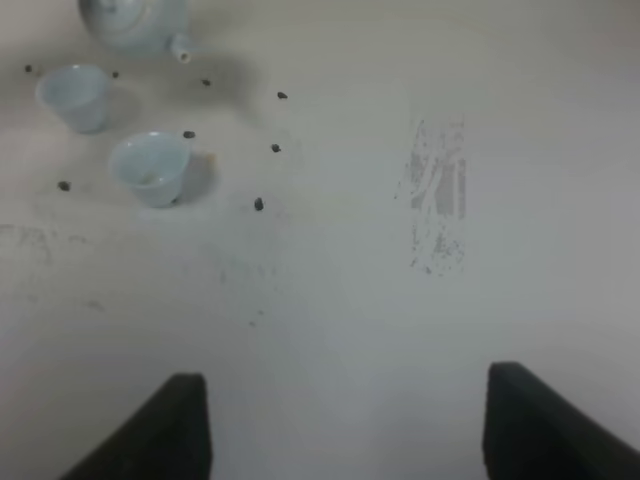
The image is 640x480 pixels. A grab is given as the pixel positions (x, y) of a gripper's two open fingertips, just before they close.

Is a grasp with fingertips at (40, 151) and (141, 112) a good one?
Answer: No

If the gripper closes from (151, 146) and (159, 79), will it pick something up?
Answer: No

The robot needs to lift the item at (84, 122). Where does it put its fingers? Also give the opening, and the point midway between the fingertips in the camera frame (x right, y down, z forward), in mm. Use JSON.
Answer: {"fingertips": [[31, 125], [131, 95]], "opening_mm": 66, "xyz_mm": [-160, -76, 341]}

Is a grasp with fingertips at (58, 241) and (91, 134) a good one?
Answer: No

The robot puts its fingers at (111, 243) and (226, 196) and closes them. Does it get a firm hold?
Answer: No

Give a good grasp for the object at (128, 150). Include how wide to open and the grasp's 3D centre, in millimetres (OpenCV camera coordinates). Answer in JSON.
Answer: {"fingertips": [[99, 197], [212, 164]], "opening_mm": 68, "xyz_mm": [-98, -26, 303]}

